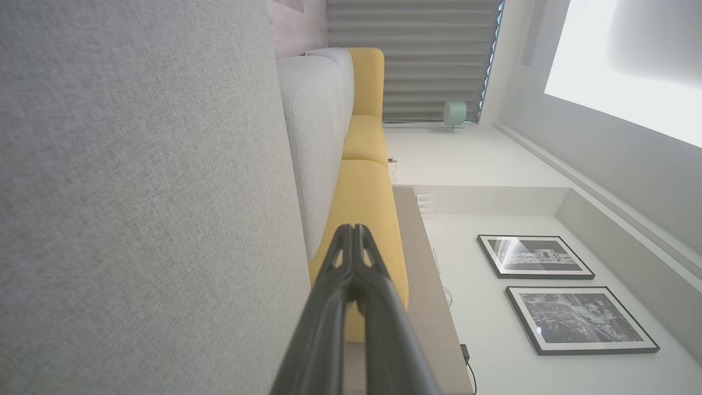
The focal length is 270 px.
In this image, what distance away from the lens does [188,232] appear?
0.618 feet

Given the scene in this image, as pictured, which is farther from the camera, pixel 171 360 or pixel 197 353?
pixel 197 353

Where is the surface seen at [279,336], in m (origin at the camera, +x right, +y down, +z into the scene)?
(-0.094, 0.199, 0.365)

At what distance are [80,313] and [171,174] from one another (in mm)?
86

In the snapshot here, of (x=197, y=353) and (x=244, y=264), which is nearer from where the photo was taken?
(x=197, y=353)

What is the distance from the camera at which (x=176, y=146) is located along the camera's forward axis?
17.3 cm

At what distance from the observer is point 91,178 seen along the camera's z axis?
125 mm

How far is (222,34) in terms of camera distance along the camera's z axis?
218 mm

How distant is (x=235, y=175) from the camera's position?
24.1 cm

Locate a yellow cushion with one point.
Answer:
(364, 197)

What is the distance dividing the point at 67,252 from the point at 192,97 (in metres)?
0.117

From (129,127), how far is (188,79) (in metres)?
0.058

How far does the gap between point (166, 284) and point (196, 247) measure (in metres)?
0.032

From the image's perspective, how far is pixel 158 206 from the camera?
0.535 feet

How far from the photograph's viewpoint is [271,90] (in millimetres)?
315

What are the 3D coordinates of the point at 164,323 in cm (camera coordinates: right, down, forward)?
(-12.2, 8.9, 17.4)

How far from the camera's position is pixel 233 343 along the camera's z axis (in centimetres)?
25.3

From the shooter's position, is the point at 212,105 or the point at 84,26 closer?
the point at 84,26
